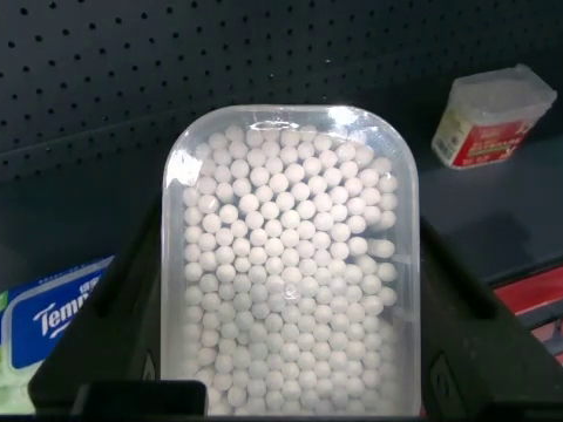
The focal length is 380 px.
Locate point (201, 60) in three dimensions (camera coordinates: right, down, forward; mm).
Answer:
(-90, -167, 424)

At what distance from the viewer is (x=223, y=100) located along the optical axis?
47.3 cm

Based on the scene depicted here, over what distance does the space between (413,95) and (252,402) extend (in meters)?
0.519

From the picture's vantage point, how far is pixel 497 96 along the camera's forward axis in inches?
16.23

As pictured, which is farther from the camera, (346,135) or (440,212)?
(440,212)

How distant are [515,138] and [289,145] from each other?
0.423m

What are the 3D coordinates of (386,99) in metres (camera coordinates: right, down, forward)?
(0.139, -0.150, 0.533)

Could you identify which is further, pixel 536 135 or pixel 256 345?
pixel 536 135

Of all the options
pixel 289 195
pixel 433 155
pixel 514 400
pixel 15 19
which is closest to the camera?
pixel 514 400

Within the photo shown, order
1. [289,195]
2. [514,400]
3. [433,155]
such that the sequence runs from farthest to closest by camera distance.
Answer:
[433,155]
[289,195]
[514,400]

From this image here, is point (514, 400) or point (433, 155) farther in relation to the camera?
point (433, 155)

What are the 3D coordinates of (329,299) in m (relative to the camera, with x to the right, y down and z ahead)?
(0.012, 0.024, 0.104)

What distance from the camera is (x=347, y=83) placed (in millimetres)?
521

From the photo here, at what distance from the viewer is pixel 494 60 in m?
0.586

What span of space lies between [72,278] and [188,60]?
25.8 centimetres

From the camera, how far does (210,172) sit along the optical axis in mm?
102

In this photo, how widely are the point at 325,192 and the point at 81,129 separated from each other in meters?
0.418

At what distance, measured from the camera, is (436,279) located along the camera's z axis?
103 millimetres

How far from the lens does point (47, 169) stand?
452 mm

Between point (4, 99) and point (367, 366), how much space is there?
0.442 meters

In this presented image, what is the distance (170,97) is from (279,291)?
0.397 meters

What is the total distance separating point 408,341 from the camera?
0.104m

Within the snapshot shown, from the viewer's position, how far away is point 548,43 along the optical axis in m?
0.603
